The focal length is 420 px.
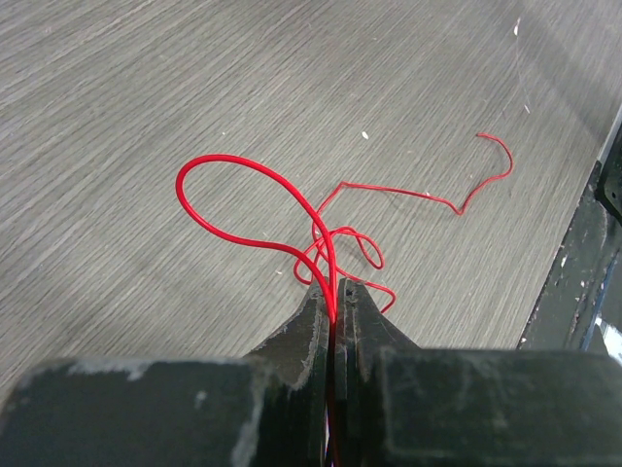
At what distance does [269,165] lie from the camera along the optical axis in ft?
0.834

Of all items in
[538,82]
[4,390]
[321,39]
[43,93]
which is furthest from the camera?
[538,82]

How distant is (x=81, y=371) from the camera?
0.035 m

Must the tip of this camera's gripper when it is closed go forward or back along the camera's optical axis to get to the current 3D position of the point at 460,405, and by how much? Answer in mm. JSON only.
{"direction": "back", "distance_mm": 118}

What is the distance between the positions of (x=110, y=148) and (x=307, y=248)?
11.6cm

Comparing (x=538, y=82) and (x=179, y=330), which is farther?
(x=538, y=82)

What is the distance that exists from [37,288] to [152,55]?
13.5cm

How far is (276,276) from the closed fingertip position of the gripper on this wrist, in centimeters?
9.6

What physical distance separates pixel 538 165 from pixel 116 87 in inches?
13.06

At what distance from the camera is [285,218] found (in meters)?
0.250

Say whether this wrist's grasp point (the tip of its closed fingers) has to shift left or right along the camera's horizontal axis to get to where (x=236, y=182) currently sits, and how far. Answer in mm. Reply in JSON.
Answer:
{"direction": "left", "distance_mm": 52}

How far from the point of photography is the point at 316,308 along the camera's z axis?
0.110 m

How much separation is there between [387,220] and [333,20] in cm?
14.9

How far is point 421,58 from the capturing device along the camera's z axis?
32.6cm

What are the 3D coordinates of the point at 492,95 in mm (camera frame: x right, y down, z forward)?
(158, -120, 352)

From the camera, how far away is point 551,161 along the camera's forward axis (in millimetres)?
367

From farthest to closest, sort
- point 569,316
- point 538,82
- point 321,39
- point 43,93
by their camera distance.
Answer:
point 538,82, point 569,316, point 321,39, point 43,93

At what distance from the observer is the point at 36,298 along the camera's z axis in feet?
0.642

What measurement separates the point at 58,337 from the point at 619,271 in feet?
1.436

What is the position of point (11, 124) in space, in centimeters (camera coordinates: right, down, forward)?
(-13.9, -5.1, 20.7)

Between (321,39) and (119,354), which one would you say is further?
(321,39)

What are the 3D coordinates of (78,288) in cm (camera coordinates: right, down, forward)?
(-10.6, 2.5, 20.2)

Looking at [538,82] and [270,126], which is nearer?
[270,126]

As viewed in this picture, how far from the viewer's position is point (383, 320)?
101 mm

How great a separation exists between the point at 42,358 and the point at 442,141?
0.919ft

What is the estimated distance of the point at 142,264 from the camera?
0.215 m

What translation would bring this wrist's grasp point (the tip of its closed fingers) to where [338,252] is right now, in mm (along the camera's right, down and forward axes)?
(7, -7, 110)
